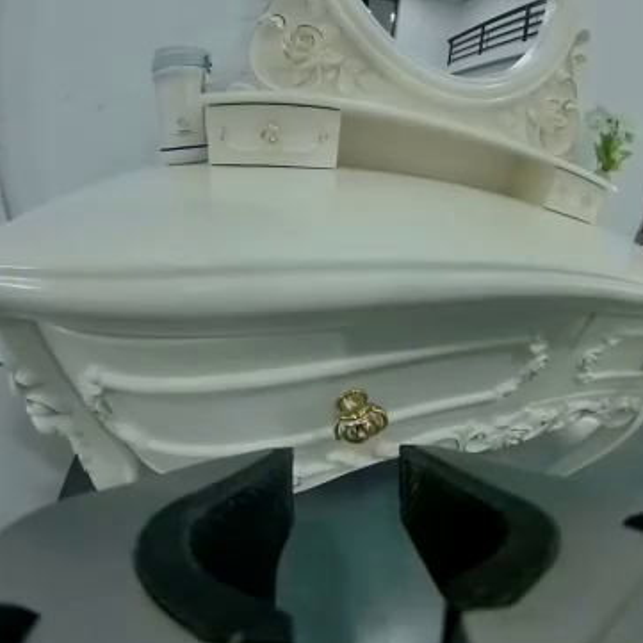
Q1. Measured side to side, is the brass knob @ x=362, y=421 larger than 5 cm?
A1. no

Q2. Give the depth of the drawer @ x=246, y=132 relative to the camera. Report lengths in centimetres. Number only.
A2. 28.8

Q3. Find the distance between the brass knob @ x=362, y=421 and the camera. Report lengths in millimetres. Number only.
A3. 144

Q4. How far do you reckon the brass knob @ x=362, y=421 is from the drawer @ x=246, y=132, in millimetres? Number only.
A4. 348

